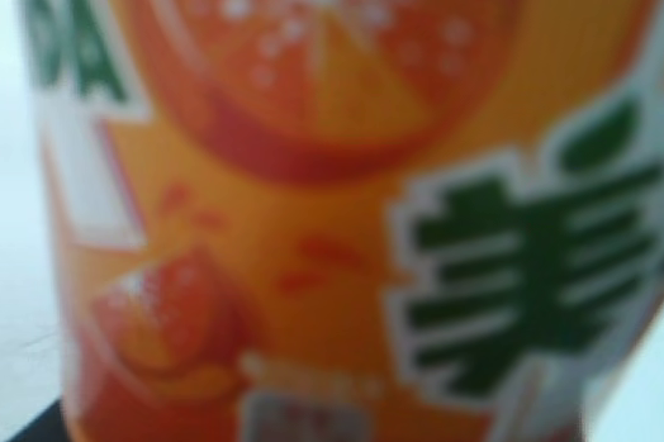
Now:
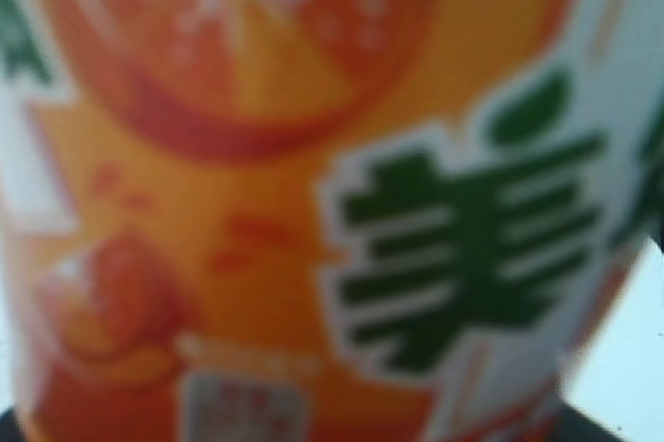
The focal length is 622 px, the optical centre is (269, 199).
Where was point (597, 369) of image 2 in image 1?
[625, 393]
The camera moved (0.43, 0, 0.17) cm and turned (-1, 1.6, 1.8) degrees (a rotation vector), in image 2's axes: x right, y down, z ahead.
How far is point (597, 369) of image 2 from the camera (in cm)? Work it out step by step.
In image 1: (625, 393)
Lens distortion: small
Without the rotation = (625, 393) rotated by (1, -1.6, -1.8) degrees = (606, 368)
Shift in x = 606 − 597 = 9 px, too small to triangulate
Estimated depth ≈ 22.7 cm
